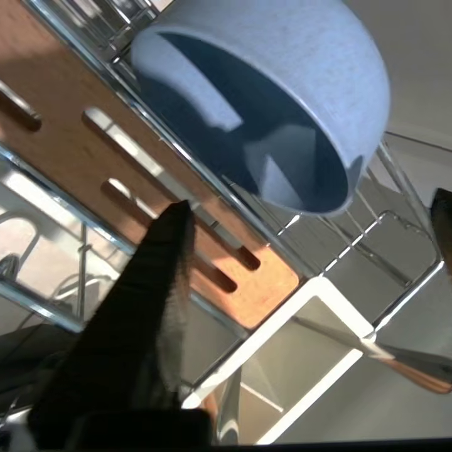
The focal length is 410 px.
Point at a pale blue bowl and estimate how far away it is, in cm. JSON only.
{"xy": [312, 68], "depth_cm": 12.3}
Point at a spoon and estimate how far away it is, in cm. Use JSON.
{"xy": [420, 366], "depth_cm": 22.4}
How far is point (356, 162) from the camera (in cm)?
14.7
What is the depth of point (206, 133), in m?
0.192
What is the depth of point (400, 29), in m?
0.285
